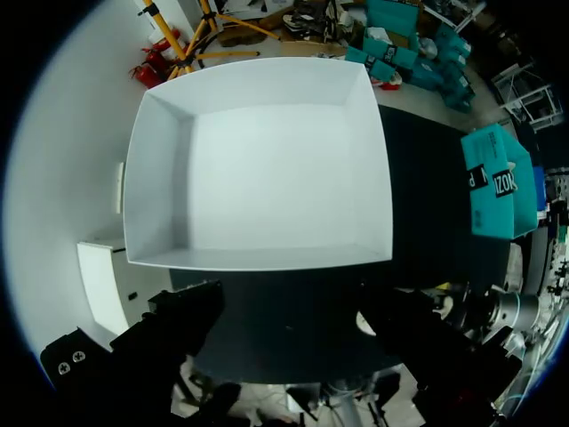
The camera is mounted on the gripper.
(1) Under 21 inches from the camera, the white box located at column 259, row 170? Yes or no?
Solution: yes
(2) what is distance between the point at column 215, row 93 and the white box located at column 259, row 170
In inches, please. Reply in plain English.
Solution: The distance is about 7.0 inches.
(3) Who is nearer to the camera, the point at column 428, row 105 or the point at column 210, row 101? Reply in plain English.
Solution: Looks like the point at column 210, row 101.
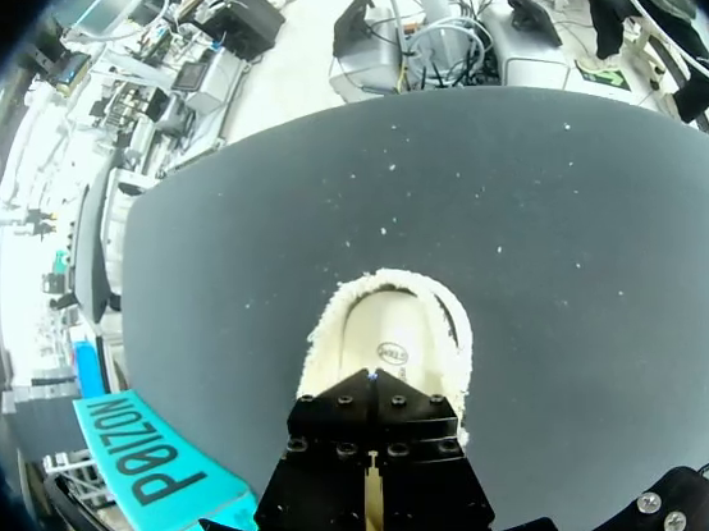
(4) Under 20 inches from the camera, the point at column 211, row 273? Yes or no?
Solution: yes
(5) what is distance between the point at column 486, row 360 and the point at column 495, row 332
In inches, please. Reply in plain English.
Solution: The distance is about 0.7 inches.
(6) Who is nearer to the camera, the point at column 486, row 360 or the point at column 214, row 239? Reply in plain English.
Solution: Looks like the point at column 486, row 360.
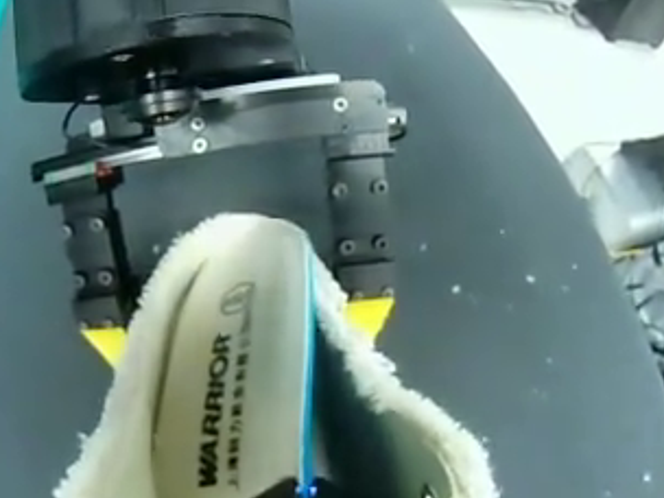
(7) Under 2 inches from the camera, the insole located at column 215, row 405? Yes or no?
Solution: no
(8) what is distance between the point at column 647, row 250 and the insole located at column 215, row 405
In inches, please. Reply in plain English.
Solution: The distance is about 37.4 inches.
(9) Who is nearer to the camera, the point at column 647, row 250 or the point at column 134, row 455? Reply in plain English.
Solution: Looks like the point at column 134, row 455.
